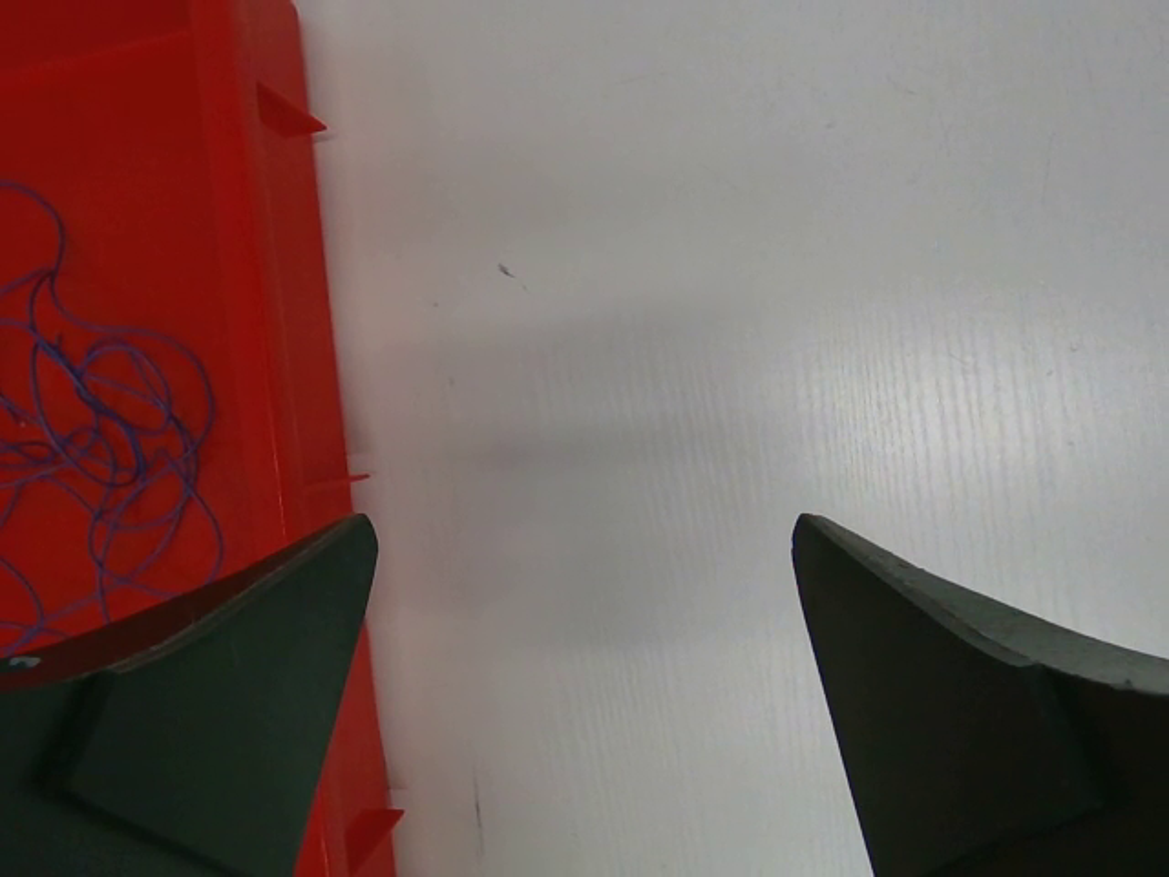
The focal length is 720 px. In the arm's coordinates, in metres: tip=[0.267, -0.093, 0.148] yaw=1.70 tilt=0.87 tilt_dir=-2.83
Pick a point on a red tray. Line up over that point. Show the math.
Red tray: at (156, 117)
Going straight down, the gripper lands at: (658, 482)
Error right in the image ≈ -0.224 m
Error up in the image ≈ 0.160 m
Image right, in the arm's axes = (cos(yaw), sin(yaw)) = (cos(1.70), sin(1.70)) = (-0.129, 0.992)
Image up, in the arm's axes = (-sin(yaw), cos(yaw)) = (-0.992, -0.129)
Move = error right × image right + error up × image up = -0.224 × (-0.129, 0.992) + 0.160 × (-0.992, -0.129) = (-0.130, -0.243) m
Goal = tip + move = (0.267, -0.093) + (-0.130, -0.243) = (0.137, -0.336) m
Length of the move = √((-0.130)² + (-0.243)²) = 0.276 m
Lined up to begin with (within 0.02 m)? 0.276 ≥ 0.02, so no
